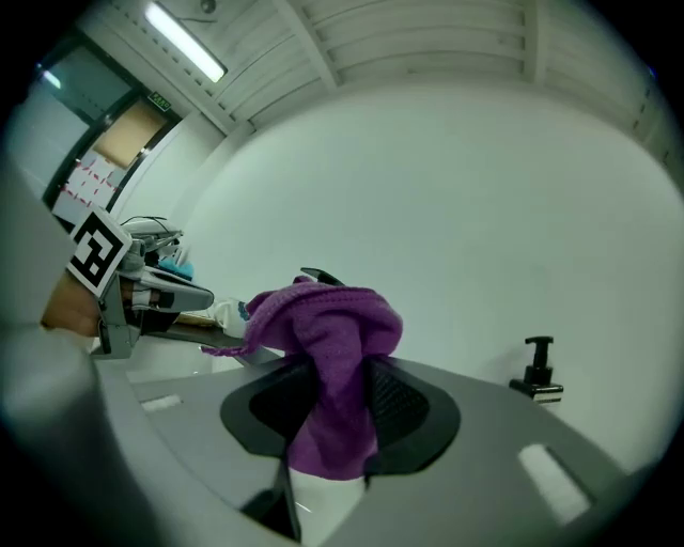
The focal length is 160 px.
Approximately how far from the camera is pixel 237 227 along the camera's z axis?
63.1 centimetres

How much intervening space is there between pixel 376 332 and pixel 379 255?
24.3 cm

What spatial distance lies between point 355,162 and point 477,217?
390 mm

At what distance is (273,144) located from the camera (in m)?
0.90

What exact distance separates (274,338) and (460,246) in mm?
327

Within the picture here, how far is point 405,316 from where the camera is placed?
0.27 m

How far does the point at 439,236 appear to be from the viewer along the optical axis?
28.5 cm

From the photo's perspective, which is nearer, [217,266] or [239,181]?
[217,266]

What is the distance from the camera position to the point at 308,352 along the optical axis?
87mm

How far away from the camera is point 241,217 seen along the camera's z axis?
25.61 inches

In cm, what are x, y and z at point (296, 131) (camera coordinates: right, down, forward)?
(-30.0, -91.6, 82.7)

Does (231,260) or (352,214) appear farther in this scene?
(231,260)

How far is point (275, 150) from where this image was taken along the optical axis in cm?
82.5

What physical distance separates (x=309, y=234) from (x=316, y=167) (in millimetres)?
315

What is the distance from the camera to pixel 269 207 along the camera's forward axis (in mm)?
567

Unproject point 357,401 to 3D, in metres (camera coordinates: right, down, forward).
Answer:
(0.009, 0.078, 0.083)

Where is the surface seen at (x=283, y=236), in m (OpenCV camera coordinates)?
(-0.180, -0.111, 0.469)

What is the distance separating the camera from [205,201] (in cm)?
111.1

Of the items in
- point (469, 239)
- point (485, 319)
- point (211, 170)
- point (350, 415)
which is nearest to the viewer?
point (350, 415)

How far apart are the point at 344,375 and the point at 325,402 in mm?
21

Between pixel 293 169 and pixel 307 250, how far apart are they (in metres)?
0.46

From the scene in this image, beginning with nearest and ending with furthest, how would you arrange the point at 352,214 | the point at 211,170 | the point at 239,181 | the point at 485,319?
the point at 485,319 < the point at 352,214 < the point at 239,181 < the point at 211,170

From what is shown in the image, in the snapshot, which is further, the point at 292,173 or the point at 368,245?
the point at 292,173
